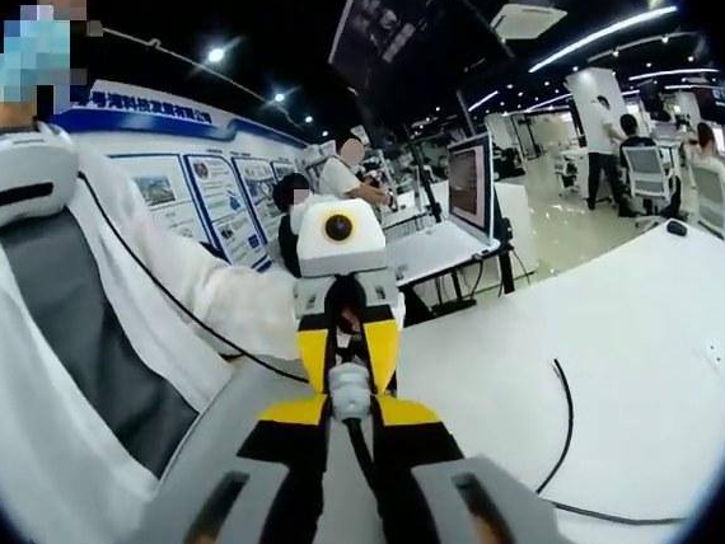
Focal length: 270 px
(1) Say the depth of point [151, 296]. No need to be exact. Say it as you would aloud.
Solution: Twenty-three centimetres.
(2) Say the depth of point [232, 144]. No need to be exact. Say it as you would aloud.
Solution: Two hundred forty-four centimetres.
(3) Say the depth of point [235, 393]. No need to be exact. Say it as you would aloud.
Solution: Twenty-five centimetres.
(4) Say the depth of point [489, 165]. No need to be exact. Say it as you would aloud.
Solution: Forty-eight centimetres.
(5) Say the depth of point [235, 174]. No need to be exact. Say it as you would aloud.
Solution: Two hundred thirty-seven centimetres.
(6) Say the depth of point [178, 187]. No need to be exact. Say it as you would aloud.
Solution: One hundred fifty-six centimetres.
